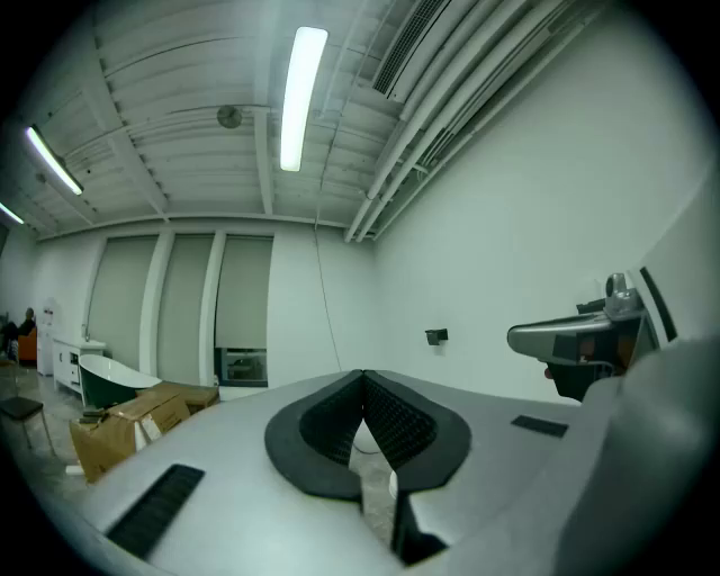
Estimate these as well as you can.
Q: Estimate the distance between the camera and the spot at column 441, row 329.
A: 131 cm
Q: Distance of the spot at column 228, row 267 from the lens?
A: 192 cm
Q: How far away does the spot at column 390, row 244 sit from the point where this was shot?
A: 216 cm
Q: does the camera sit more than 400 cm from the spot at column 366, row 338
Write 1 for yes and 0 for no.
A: 0
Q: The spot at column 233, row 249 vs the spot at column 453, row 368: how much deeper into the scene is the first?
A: 79 cm
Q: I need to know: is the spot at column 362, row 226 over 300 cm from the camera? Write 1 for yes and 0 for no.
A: 0
